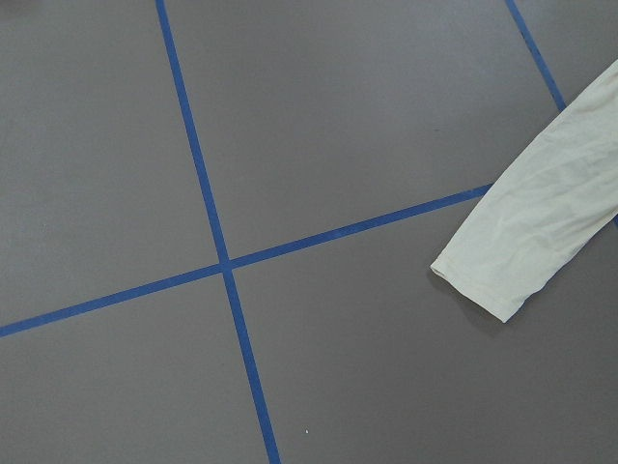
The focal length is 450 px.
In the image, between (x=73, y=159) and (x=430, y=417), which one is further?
(x=73, y=159)

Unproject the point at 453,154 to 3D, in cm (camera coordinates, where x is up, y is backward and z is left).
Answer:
(8.7, -48.5, -15.5)

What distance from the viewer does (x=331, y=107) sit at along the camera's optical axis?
50.0 centimetres

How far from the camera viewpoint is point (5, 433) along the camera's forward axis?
41.7 cm

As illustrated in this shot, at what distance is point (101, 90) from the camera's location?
509 mm

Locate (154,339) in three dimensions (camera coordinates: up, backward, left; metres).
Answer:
(-0.102, -0.438, 0.151)

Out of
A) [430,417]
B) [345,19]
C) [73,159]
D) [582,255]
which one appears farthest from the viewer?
[345,19]

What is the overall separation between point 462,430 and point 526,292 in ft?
0.475

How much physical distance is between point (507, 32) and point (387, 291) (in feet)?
1.111

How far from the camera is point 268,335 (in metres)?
0.438

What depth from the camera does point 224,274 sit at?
0.454m

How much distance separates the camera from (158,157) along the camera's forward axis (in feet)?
1.598

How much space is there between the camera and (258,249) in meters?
0.460

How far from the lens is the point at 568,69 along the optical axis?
509 mm

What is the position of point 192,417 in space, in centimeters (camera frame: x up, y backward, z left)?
(-17.0, -41.9, 10.9)

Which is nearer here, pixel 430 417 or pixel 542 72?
pixel 430 417

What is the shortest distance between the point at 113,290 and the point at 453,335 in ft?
1.112

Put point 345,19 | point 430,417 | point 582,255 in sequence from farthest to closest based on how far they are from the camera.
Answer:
point 345,19, point 582,255, point 430,417

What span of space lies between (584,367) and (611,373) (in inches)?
1.01

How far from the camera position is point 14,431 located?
1.368 ft

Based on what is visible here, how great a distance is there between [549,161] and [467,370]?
23.7 cm

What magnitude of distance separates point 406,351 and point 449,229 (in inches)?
5.20
